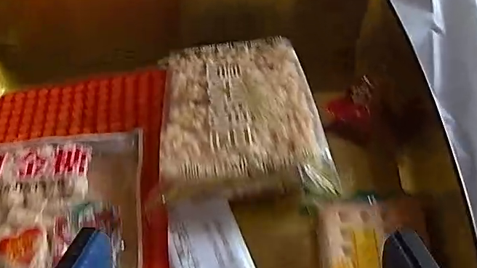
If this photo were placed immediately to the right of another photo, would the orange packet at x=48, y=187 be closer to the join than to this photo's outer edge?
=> Yes
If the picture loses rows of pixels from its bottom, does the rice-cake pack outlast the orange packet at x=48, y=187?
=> Yes
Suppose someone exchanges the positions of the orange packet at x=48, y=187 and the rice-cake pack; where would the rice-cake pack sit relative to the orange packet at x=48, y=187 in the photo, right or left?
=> Left
